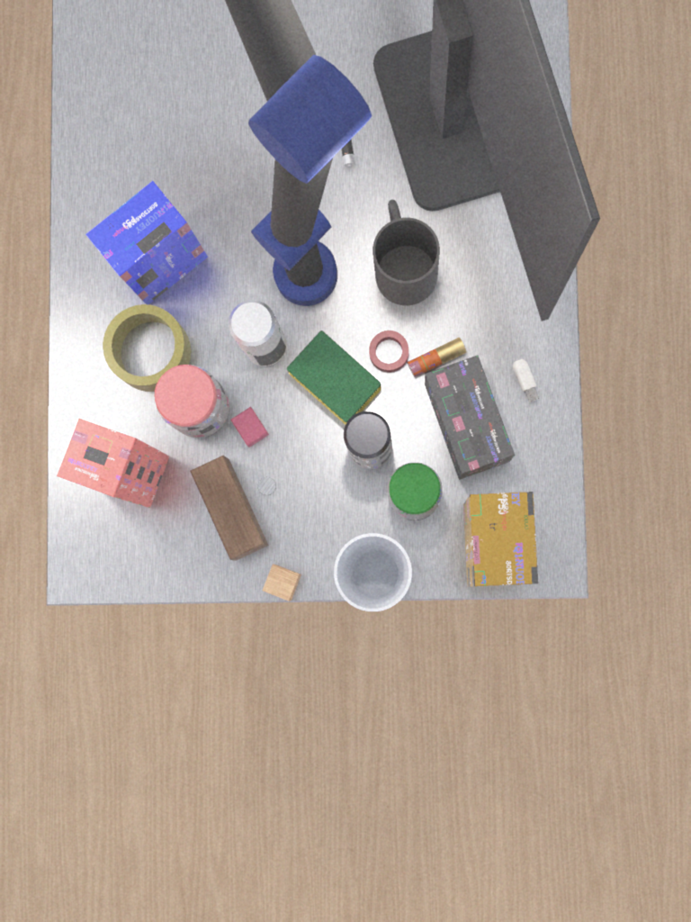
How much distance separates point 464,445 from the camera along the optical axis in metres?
1.406

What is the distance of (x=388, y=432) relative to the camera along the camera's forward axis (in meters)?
1.358

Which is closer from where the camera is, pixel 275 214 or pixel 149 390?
pixel 275 214

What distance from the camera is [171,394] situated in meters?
1.411

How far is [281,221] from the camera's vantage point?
1.169 m

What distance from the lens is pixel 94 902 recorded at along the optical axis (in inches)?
83.92

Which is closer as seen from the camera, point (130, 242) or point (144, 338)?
point (130, 242)

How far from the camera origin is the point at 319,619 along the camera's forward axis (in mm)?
2160

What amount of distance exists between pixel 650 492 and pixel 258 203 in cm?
96.7

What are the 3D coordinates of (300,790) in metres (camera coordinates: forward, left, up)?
(2.133, 0.078, -0.568)

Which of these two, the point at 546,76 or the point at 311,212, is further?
the point at 311,212

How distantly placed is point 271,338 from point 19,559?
1.002 meters

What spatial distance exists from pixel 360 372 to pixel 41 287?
993mm

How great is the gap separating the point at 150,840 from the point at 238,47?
133.0cm

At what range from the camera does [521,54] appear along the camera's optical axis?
1.056 m

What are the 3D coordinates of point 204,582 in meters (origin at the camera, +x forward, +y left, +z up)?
(1.485, 0.169, -0.146)

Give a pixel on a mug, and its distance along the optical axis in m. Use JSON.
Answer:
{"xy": [406, 258], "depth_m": 1.508}

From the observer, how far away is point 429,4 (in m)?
1.544
